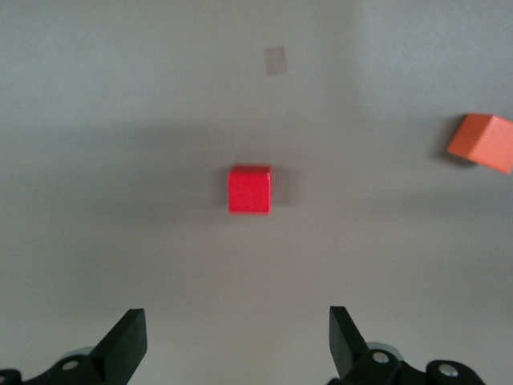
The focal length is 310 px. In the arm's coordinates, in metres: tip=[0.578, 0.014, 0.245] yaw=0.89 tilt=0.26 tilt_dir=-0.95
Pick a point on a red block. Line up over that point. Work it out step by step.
Red block: at (248, 189)
Where the gripper would land: (261, 191)
Gap right in the image ≈ -0.014 m
Gap up in the image ≈ 0.001 m
Image right, in the arm's axes = (cos(yaw), sin(yaw)) = (cos(0.89), sin(0.89)) = (0.629, 0.777)
Image up, in the arm's axes = (-sin(yaw), cos(yaw)) = (-0.777, 0.629)
Move = gap right · image right + gap up · image up = -0.014 · (0.629, 0.777) + 0.001 · (-0.777, 0.629) = (-0.010, -0.010) m
Goal = tip + move = (0.578, 0.014) + (-0.010, -0.010) = (0.568, 0.004) m
Length of the move = √((-0.010)² + (-0.010)²) = 0.014 m
Lined up to begin with (within 0.02 m)? 0.014 < 0.02, so yes
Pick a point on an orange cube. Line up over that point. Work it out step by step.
Orange cube: at (482, 142)
Where the gripper would land: (261, 191)
Gap right in the image ≈ 0.238 m
Gap up in the image ≈ 0.054 m
Image right, in the arm's axes = (cos(yaw), sin(yaw)) = (cos(0.89), sin(0.89)) = (0.629, 0.777)
Image up, in the arm's axes = (-sin(yaw), cos(yaw)) = (-0.777, 0.629)
Move = gap right · image right + gap up · image up = 0.238 · (0.629, 0.777) + 0.054 · (-0.777, 0.629) = (0.108, 0.219) m
Goal = tip + move = (0.578, 0.014) + (0.108, 0.219) = (0.686, 0.233) m
Length of the move = √(0.108² + 0.219²) = 0.244 m
Lined up to begin with (within 0.02 m)? 0.244 ≥ 0.02, so no
